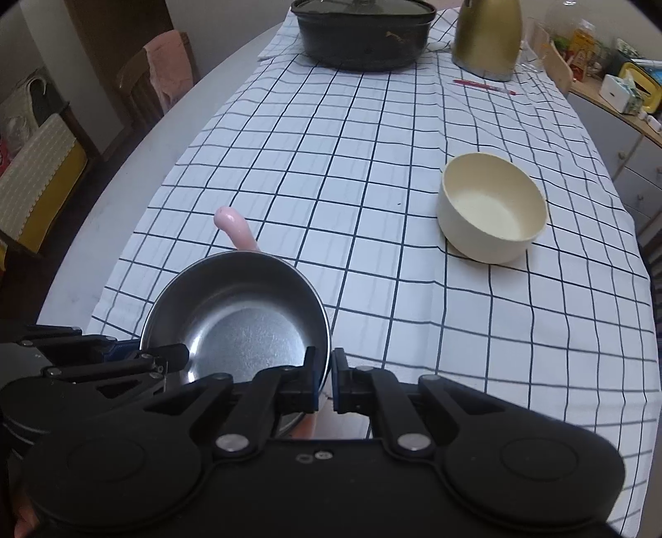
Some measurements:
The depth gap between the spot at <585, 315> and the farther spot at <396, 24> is 11 cm.
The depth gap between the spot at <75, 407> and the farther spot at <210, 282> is 11 cm.
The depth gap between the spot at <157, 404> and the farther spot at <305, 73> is 40 cm.
